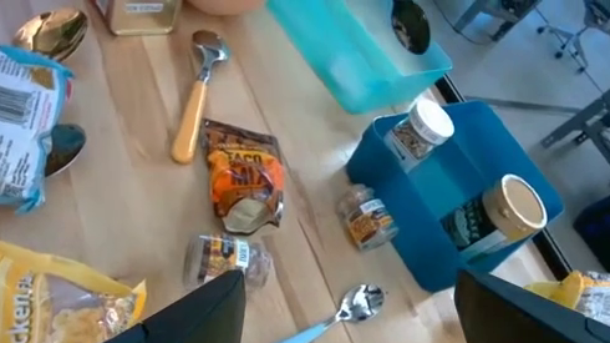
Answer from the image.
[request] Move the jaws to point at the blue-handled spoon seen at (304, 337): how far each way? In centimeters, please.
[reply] Left: 2.5 centimetres and down: 14.0 centimetres.
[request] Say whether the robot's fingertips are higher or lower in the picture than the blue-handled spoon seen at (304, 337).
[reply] Higher.
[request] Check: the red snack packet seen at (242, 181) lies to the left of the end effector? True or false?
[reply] True.
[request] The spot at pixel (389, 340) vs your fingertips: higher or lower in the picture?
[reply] Lower.
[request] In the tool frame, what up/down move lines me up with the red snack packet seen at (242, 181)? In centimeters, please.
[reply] Down: 3.3 centimetres.
